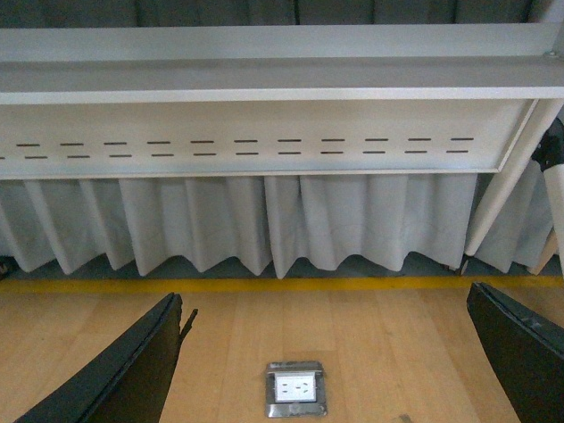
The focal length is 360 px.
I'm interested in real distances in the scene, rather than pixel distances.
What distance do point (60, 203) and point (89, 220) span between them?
0.079 metres

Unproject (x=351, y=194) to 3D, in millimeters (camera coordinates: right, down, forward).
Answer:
(167, -42, 860)

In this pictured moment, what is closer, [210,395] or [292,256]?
[210,395]

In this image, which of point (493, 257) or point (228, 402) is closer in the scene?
point (228, 402)

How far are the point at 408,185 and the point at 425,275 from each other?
0.277 meters

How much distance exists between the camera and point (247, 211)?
0.845 meters

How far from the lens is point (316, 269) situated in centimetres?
98.5

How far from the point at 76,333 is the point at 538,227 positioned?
113.9cm

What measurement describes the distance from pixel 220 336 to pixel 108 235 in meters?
0.377

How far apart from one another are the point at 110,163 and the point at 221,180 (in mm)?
245

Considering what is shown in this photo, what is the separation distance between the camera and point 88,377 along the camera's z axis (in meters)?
0.068

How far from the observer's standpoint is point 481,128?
698mm

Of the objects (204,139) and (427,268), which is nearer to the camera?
(204,139)

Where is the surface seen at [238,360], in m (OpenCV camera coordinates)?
(-0.093, 0.321, 0.757)

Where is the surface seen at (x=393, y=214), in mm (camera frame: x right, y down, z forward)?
(266, 8, 848)

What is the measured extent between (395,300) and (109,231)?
2.412 ft

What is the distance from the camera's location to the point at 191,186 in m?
0.824

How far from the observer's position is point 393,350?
2.516 ft

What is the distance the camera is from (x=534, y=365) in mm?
76

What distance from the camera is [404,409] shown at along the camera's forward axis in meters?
0.654

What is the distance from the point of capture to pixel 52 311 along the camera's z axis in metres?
0.872
